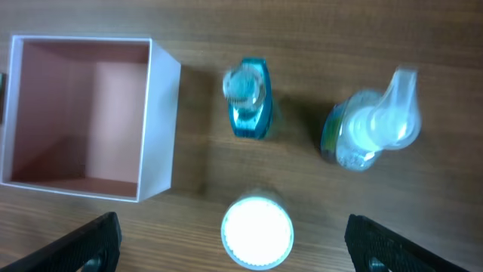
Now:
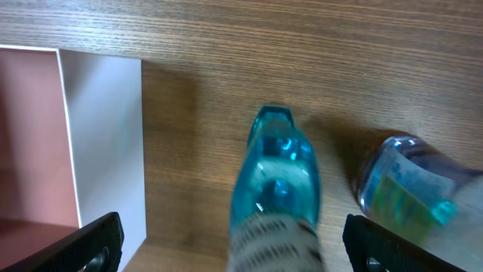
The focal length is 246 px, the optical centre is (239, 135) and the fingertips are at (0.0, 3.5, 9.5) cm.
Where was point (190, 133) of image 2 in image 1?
[207, 109]
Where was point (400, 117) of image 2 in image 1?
[338, 94]
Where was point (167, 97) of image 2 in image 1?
[193, 87]
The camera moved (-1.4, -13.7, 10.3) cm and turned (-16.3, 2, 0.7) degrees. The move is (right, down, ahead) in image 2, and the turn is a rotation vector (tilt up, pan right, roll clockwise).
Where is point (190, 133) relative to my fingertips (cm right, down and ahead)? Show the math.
Match in image 1: (207, 109)
Lens distortion: small
Corrected for the turn = (207, 109) rotated by (16.3, -2, -0.7) degrees = (195, 34)
Shift in y = 34 - 133 = -99 px
Pixels from centre = 34 - 135 = -101 px
Depth = (focal length · move down - pixels from centre · move ahead) / shift = (246 · (-13.7) - (-101) · 10.3) / (-99) = (-3370.2 - (-1040.3)) / (-99) = -2329.9 / (-99) = 23.5 cm
Right of the camera = (x - centre x) · depth / focal length = (190 - 239) · 23.5 / 246 = -4.7 cm
Down from the camera = (y - centre y) · depth / focal length = (133 - 135) · 23.5 / 246 = -0.2 cm
From the fingertips = (right, down, depth) - fingertips = (-4.7, -0.2, 23.5) - (0.0, 3.5, 9.5) = (-4.7, -3.7, 14.0) cm
Is that point where the fingertips would close? no
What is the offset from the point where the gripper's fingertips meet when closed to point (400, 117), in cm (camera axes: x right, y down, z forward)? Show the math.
Match in image 1: (338, 94)
Lens distortion: small
Corrected for the turn = (338, 94) rotated by (16.3, -2, -0.7) degrees = (336, 16)
Shift in y = 16 - 117 = -101 px
Pixels from centre = 16 - 135 = -119 px
Depth = (focal length · move down - pixels from centre · move ahead) / shift = (246 · (-13.7) - (-119) · 10.3) / (-101) = (-3370.2 - (-1225.7)) / (-101) = -2144.5 / (-101) = 21.2 cm
Right of the camera ≈ 14.1 cm
Down from the camera ≈ -1.5 cm
From the fingertips = (right, down, depth) - fingertips = (14.1, -1.5, 21.2) - (0.0, 3.5, 9.5) = (14.1, -5.0, 11.7) cm
Is that point where the fingertips would close? no
